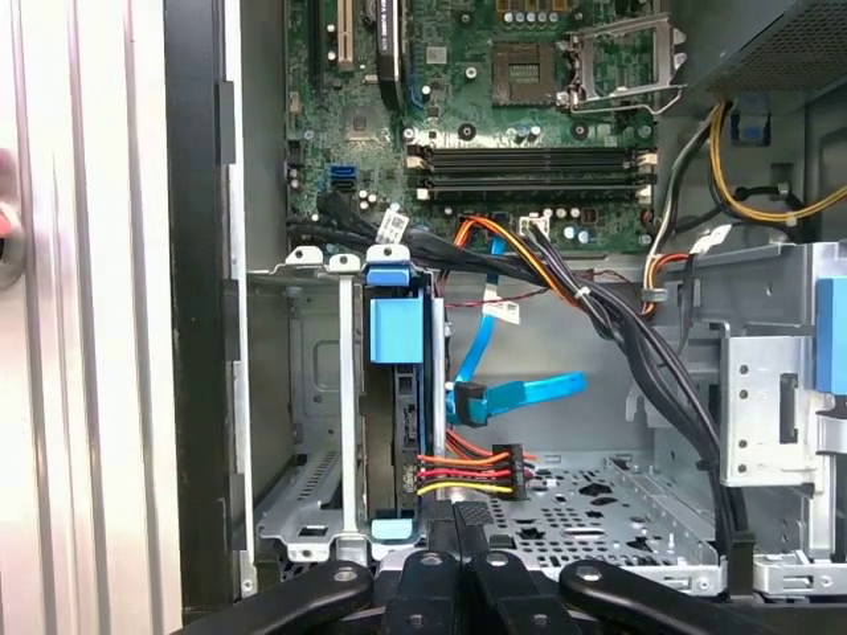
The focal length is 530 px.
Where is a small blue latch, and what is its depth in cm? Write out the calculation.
Position in the image: (830, 360)
Endpoints: (831, 278), (831, 393)
Size in the image = 393 − 278 = 115 px
Actual size ≈ 4.4 cm
Depth = focal length × actual size ÷ size in the image = 530 × 4.4 ÷ 115 = 20.3 cm
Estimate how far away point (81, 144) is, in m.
0.372
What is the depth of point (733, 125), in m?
0.354
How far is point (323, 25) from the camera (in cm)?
34.2
